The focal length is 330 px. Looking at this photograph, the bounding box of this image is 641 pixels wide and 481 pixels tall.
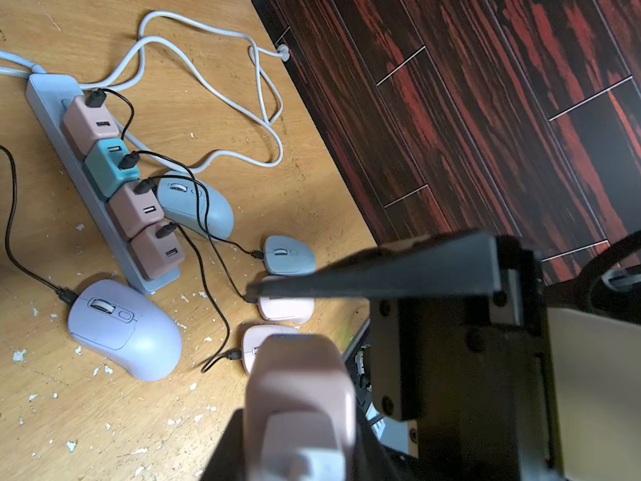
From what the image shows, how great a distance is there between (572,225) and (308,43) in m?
0.636

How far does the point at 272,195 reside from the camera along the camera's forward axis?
1.840 feet

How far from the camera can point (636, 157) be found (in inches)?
23.07

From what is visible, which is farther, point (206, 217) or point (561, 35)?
point (561, 35)

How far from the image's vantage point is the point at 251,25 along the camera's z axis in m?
0.703

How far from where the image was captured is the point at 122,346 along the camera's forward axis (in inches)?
10.93

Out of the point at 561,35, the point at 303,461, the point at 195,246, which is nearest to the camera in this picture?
the point at 303,461

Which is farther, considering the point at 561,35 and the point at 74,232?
the point at 561,35

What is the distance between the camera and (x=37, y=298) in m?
0.267

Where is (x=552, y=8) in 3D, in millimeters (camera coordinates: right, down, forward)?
(373, -354, 571)

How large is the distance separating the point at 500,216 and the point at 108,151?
2.249ft

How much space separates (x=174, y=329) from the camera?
0.322 metres

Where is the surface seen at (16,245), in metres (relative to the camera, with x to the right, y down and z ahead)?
(-0.265, 0.004, 0.267)

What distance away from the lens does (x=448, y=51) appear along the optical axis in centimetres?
64.9

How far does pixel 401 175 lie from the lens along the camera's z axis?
757 mm

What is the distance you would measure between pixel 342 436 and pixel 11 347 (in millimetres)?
302

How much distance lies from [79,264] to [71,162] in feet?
0.310

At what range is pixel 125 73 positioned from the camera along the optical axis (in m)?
0.412

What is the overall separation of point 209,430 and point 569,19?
76.5 cm

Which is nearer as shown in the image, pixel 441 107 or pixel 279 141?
pixel 279 141

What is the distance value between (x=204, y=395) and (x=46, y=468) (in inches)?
5.62

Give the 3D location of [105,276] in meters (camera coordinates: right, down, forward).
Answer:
(-0.215, 0.034, 0.315)

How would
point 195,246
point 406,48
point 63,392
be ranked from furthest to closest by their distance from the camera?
point 406,48, point 195,246, point 63,392
